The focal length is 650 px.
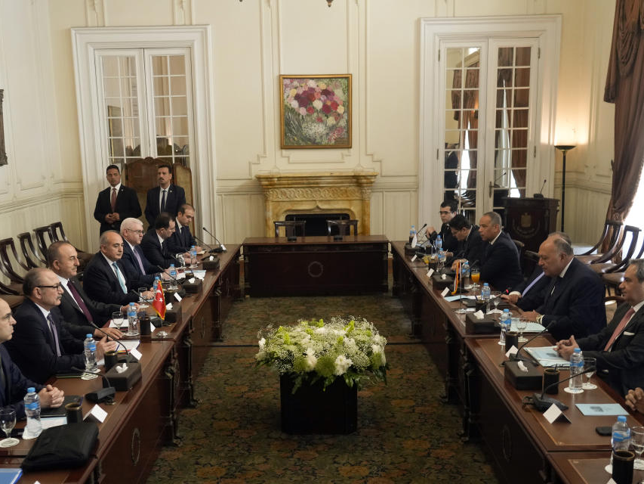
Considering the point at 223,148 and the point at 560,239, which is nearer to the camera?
the point at 560,239

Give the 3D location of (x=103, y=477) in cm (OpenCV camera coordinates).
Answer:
(-99, 107, 294)

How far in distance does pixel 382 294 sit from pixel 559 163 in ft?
12.7

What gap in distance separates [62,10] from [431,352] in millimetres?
7618

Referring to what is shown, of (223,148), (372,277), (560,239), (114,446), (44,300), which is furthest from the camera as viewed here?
(223,148)

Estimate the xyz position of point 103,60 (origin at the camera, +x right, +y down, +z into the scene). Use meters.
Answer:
(-3.36, -2.78, 9.97)

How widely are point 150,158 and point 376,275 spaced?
4.02 meters

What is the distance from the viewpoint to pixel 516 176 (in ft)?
34.2

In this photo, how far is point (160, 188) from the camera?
8980 millimetres

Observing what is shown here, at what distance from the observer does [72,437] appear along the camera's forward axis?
2.83 metres

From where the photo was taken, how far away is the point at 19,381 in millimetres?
3466

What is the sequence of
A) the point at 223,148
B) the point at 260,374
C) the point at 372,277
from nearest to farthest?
the point at 260,374, the point at 372,277, the point at 223,148

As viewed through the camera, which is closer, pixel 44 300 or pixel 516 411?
pixel 516 411

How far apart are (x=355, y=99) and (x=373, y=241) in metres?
2.76

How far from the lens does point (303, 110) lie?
33.1ft

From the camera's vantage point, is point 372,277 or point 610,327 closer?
point 610,327

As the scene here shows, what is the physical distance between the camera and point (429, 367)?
6018 mm

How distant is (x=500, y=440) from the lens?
3.82 metres

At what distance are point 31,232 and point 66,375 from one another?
19.0 feet

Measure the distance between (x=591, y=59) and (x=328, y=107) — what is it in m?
3.94

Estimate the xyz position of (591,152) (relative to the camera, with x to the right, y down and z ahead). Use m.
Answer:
(3.96, -1.32, 9.70)

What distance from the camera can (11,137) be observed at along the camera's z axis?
8414mm

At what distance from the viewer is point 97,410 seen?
325 cm
